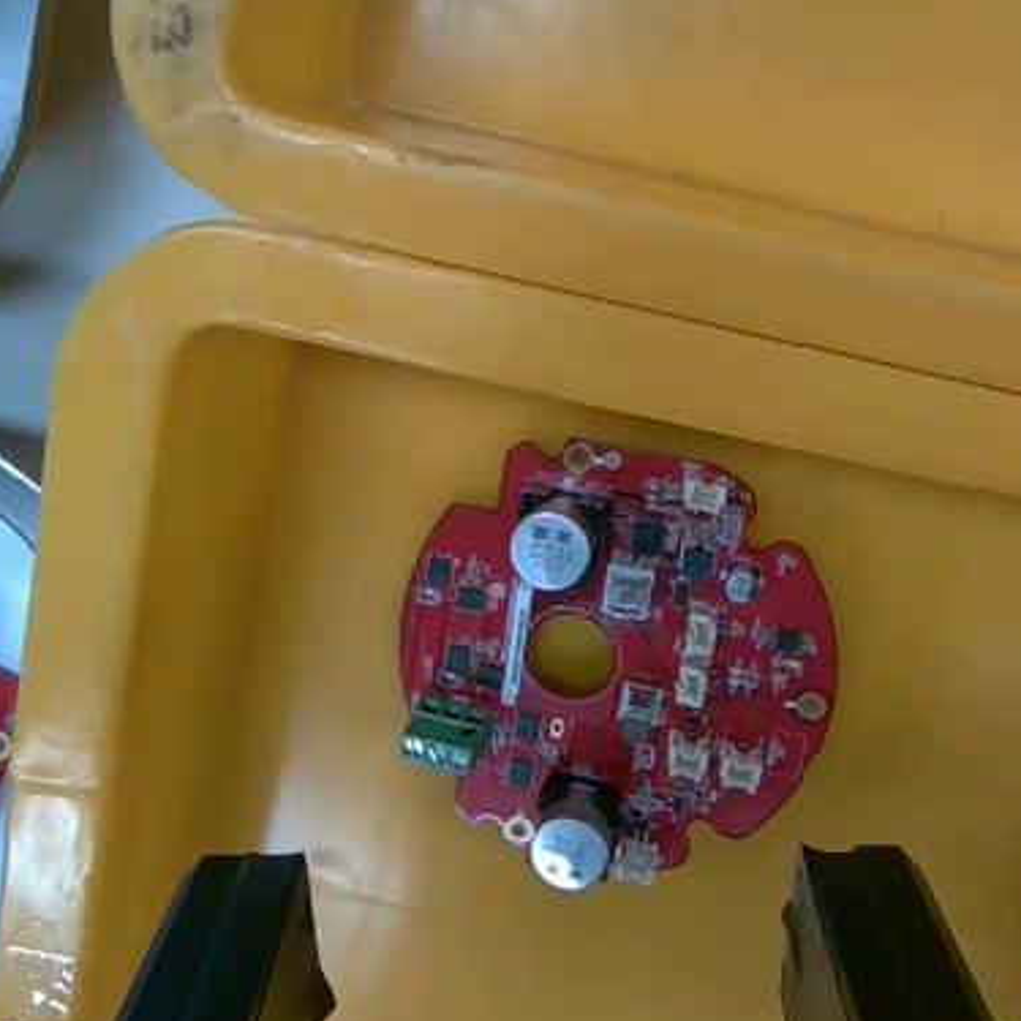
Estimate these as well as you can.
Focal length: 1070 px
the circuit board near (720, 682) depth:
21.9 cm
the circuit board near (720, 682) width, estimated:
9.1 cm
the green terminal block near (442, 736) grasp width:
1.7 cm
